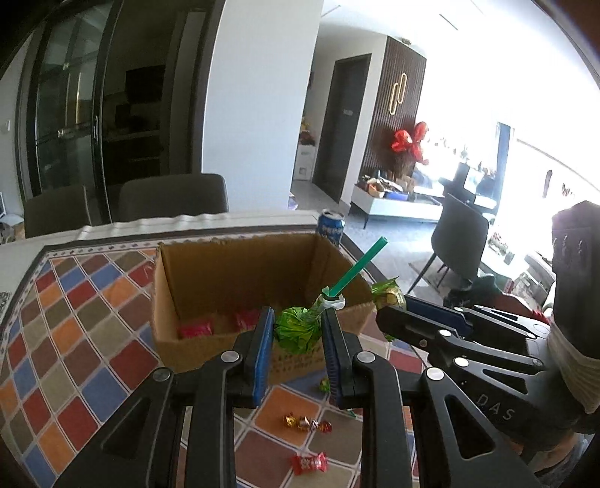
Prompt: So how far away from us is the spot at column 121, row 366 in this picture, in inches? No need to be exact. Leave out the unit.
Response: 9

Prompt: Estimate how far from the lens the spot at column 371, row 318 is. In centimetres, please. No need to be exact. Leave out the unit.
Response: 42

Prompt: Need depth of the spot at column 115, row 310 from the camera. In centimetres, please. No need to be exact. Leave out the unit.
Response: 32

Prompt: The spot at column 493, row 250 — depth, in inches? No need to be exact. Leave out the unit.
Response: 67

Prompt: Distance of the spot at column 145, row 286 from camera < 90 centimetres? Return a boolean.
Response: true

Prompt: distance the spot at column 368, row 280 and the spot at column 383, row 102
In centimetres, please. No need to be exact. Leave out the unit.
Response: 242

